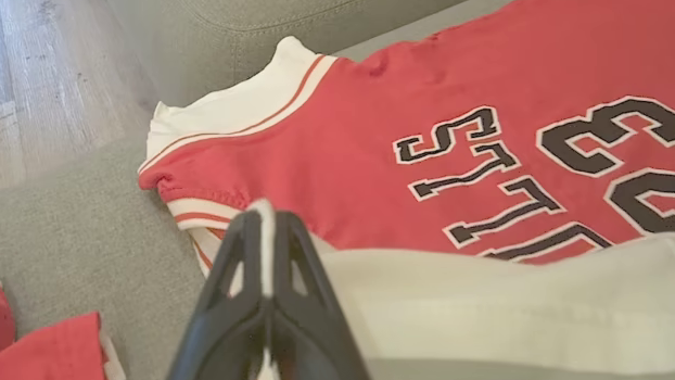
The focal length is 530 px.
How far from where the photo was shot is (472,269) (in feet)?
0.382

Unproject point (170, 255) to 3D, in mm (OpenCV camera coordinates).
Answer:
(-85, 34, 264)

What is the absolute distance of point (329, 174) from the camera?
29.1 centimetres

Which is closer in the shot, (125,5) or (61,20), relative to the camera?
(125,5)

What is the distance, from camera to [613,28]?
38.2cm

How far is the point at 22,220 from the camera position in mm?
302

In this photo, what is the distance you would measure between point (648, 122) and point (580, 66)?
0.063 metres

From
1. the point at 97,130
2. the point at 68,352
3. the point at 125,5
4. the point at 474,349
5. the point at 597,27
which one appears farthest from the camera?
the point at 97,130

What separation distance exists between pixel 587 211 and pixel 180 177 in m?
0.199

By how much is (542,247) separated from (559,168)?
0.180 ft

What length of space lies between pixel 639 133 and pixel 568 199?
6.7cm

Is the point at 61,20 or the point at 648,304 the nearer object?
the point at 648,304

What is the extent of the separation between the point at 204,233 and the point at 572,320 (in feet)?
0.607

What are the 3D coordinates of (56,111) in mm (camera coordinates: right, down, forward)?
(-548, -155, 974)

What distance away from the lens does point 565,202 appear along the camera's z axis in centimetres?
26.9

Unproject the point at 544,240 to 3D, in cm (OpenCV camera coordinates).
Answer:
(9.2, 2.3, 25.3)

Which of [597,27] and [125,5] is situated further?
[125,5]

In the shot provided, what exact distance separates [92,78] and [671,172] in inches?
41.15

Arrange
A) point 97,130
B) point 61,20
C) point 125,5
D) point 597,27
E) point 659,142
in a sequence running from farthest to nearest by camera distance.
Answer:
1. point 61,20
2. point 97,130
3. point 125,5
4. point 597,27
5. point 659,142

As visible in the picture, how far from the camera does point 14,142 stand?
3.011 ft

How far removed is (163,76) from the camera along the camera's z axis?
657 millimetres

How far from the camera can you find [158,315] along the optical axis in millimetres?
240

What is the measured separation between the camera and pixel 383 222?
26.0cm
